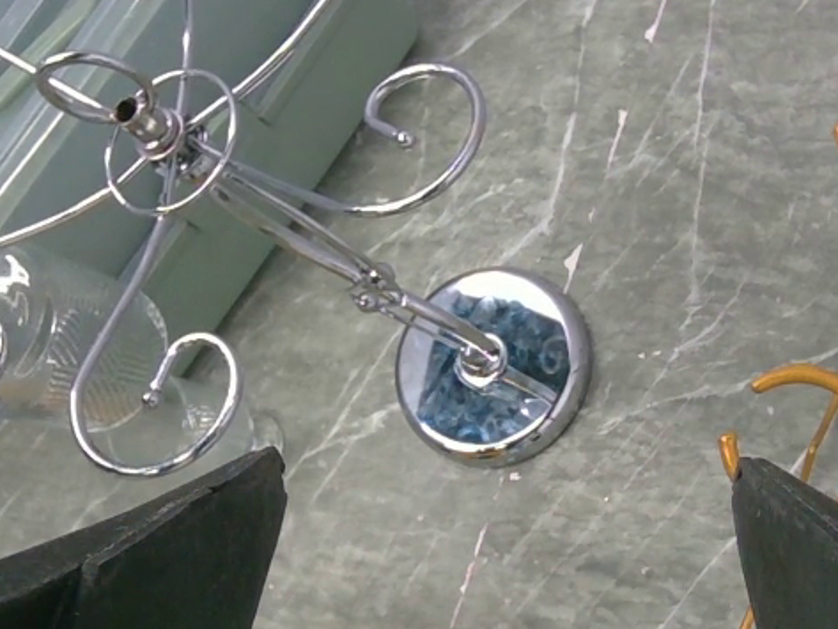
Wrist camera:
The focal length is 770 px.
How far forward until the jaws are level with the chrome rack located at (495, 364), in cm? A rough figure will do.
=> 27 centimeters
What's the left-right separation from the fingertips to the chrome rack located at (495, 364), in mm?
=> 22 millimeters to the left
